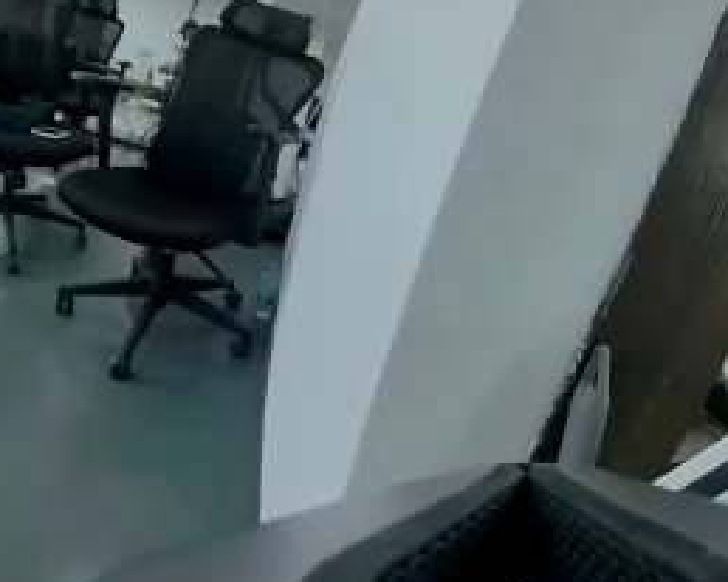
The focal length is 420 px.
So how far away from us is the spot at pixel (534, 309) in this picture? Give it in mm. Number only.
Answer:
184
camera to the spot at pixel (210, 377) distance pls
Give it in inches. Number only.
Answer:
57.5
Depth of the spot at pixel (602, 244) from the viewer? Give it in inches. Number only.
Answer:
6.8
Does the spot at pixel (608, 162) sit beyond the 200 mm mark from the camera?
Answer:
No.
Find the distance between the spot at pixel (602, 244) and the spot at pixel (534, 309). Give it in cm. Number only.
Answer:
4.5
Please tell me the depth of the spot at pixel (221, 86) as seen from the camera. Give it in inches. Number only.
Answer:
61.1
